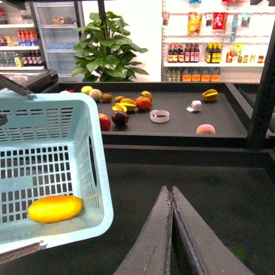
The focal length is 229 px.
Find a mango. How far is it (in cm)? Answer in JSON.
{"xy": [55, 208], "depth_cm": 52.3}
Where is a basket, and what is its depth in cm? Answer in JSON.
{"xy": [96, 188], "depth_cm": 46.0}
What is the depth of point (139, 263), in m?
0.06
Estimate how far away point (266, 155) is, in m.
0.81
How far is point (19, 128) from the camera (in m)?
0.52
